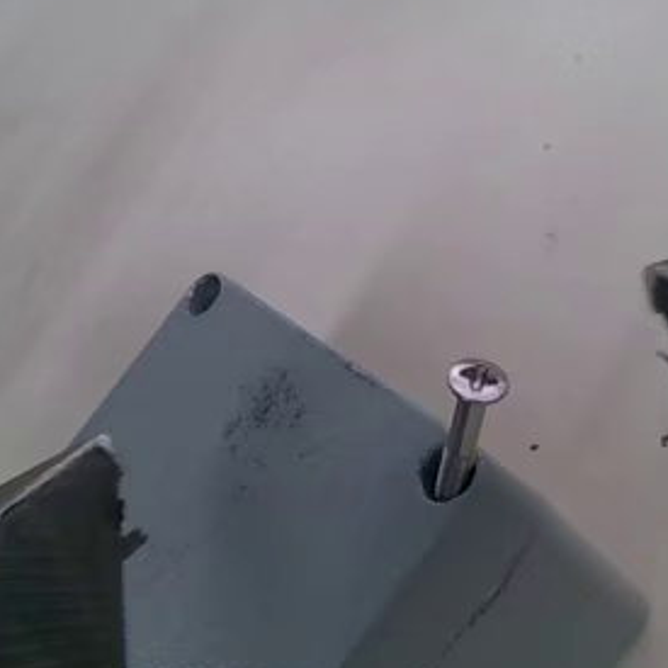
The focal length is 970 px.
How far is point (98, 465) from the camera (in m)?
0.114
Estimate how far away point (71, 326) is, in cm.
27.0
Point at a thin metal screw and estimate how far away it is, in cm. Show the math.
Position in the image: (477, 380)
Edge pixels: (432, 490), (486, 362)
Size in pixels = √((486 − 432)² + (490 − 362)²) = 139 px
True size ≈ 1.7 cm
Depth = focal length × true size ÷ size in pixels = 970 × 1.7 ÷ 139 = 11.9 cm
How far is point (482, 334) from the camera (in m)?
0.176
